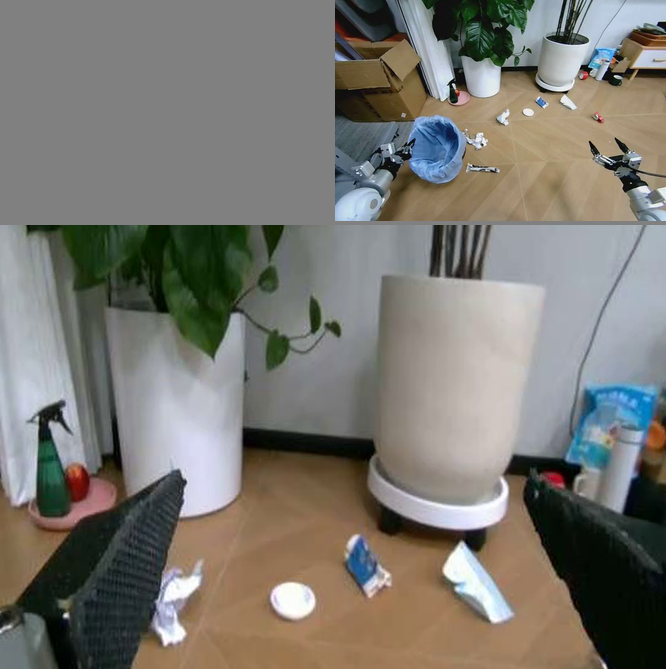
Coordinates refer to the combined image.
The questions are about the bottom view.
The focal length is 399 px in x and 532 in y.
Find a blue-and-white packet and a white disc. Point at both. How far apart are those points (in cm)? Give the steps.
Blue-and-white packet: pixel (364, 564), depth: about 92.9 cm
White disc: pixel (292, 602), depth: about 85.4 cm
Gap in the image plane: about 17.3 cm
Depth gap = 92.9 - 85.4 = 7.5 cm
Straight-line distance = sqrt(gap in the image plane^2 + depth gap^2) = sqrt(17.3^2 + 7.5^2) = 18.9 cm
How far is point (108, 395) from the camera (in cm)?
139.5
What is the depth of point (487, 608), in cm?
85.7
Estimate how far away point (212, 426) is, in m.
1.10
